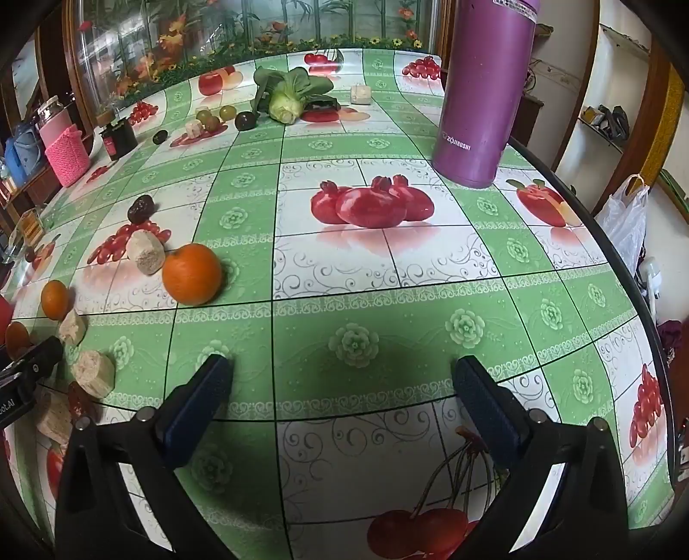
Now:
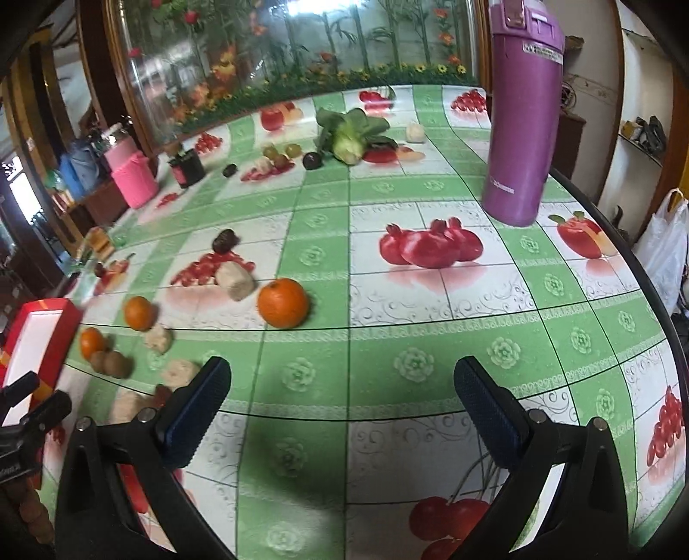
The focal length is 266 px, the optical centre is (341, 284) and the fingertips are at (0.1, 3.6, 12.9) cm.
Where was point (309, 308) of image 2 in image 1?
[224, 278]
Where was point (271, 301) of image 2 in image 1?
[176, 271]
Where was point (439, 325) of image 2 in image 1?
[384, 294]
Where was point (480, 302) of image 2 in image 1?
[433, 266]
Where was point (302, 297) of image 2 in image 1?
[213, 265]
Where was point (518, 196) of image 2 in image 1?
[475, 153]
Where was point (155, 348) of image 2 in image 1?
[69, 339]
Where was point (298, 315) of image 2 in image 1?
[209, 287]
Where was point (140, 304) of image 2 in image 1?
[55, 289]
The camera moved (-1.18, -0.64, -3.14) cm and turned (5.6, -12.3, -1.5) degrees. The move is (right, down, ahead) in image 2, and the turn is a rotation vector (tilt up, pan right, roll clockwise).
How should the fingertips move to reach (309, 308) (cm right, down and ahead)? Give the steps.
Match in image 1: (224, 278)
Lens distortion: too large to triangulate
Estimated depth ≈ 18.2 cm
Right of the camera = (x - centre x) * depth / focal length = (309 - 341) * 18.2 / 266 = -2.2 cm
Down from the camera = (y - centre y) * depth / focal length = (308 - 284) * 18.2 / 266 = 1.6 cm
Offset = (right, down, depth) - fingertips = (-2.2, 1.6, 18.2) - (0.1, 3.6, 12.9) = (-2.3, -2.0, 5.3) cm
Is that point where the fingertips would close? no
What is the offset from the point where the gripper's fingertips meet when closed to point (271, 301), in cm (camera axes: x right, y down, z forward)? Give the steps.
Match in image 1: (176, 271)
Lens distortion: too large to triangulate
Estimated depth ≈ 15.6 cm
Right of the camera = (x - centre x) * depth / focal length = (271 - 341) * 15.6 / 266 = -4.1 cm
Down from the camera = (y - centre y) * depth / focal length = (301 - 284) * 15.6 / 266 = 1.0 cm
Offset = (right, down, depth) - fingertips = (-4.1, 1.0, 15.6) - (0.1, 3.6, 12.9) = (-4.2, -2.6, 2.7) cm
Is that point where the fingertips would close? no
